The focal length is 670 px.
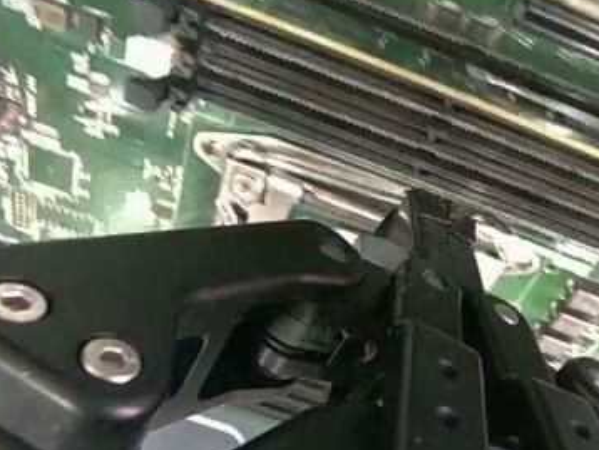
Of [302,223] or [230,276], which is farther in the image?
[302,223]

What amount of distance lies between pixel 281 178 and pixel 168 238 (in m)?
0.09

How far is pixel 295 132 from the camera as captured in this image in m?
0.18

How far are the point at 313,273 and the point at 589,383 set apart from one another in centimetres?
5.2

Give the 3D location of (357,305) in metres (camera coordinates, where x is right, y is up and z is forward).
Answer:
(0.010, -0.013, 0.110)

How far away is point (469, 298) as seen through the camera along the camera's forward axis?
0.399 feet

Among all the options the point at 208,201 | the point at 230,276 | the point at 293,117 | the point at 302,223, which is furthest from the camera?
the point at 208,201

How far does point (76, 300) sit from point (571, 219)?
0.14 metres

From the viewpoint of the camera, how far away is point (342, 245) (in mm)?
114

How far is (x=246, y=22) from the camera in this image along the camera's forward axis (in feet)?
0.53

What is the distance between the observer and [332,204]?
18.4 centimetres

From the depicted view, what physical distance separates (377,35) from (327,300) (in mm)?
65

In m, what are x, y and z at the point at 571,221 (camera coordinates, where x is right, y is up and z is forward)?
(0.072, 0.001, 0.171)

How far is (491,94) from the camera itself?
13.2 centimetres

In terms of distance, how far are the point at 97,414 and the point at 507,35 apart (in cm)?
12.4

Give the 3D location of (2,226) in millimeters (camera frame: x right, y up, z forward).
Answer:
(-96, -1, 229)

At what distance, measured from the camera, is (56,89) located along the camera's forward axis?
0.623 feet

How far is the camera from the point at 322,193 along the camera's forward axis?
18.5cm

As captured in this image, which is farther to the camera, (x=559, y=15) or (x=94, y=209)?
(x=94, y=209)

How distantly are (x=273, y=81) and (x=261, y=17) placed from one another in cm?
4.1

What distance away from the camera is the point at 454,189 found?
0.18 metres

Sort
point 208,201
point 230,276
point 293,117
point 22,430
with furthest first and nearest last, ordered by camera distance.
point 208,201, point 293,117, point 230,276, point 22,430
